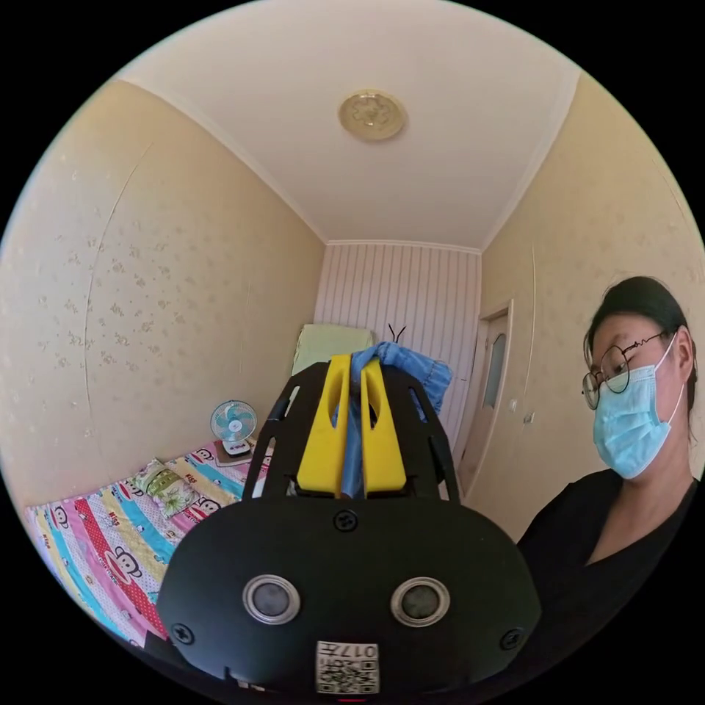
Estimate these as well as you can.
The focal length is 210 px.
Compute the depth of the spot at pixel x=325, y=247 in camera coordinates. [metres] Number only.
2.851

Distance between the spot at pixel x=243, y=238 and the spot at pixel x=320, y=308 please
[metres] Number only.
1.563

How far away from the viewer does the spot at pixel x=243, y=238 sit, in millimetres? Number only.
1411

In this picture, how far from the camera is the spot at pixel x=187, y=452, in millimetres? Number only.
1165

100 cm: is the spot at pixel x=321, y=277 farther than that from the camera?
Yes.

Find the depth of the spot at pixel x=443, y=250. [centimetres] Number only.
249.6

